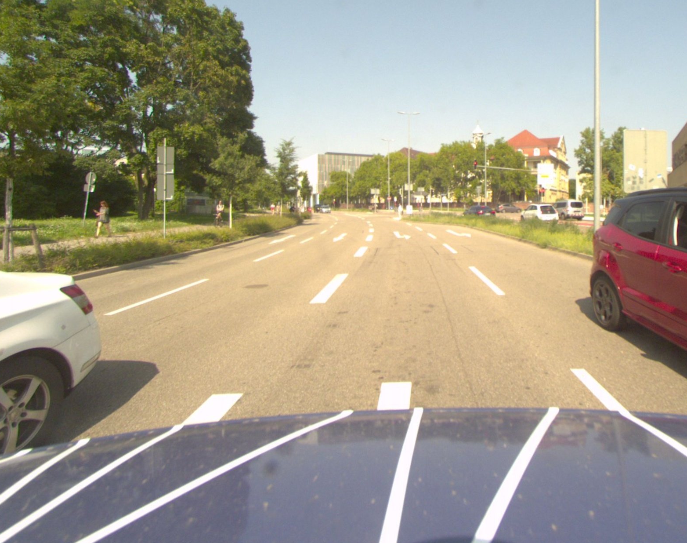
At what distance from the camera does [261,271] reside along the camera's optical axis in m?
11.6

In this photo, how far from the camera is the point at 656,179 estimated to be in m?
8.61

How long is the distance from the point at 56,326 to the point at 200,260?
11.7m

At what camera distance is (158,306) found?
7.95 meters

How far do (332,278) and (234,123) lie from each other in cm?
2438

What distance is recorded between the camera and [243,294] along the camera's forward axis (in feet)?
28.1

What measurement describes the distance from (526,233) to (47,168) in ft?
45.8

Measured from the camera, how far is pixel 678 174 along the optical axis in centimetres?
3038

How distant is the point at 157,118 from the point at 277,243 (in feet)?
46.5

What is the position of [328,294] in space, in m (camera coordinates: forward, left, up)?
(8.01, 0.22, -0.41)

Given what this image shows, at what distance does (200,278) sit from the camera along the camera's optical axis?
10875 mm

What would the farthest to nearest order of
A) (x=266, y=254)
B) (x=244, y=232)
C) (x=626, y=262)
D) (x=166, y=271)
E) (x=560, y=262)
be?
(x=244, y=232) → (x=266, y=254) → (x=166, y=271) → (x=560, y=262) → (x=626, y=262)

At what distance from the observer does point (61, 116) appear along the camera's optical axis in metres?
9.97

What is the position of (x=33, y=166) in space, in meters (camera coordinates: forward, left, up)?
(9.63, 6.42, 2.31)

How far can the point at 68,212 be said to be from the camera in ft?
127

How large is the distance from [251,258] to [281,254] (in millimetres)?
1105

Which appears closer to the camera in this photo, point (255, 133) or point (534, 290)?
point (534, 290)

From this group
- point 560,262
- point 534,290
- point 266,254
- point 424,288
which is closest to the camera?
point 534,290

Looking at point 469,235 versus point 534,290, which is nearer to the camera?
point 534,290

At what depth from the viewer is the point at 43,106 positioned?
9169 mm

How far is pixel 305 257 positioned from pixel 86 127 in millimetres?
22802

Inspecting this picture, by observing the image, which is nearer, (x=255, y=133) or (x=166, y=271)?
(x=166, y=271)

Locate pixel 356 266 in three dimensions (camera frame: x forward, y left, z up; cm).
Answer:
(1138, -42, 15)
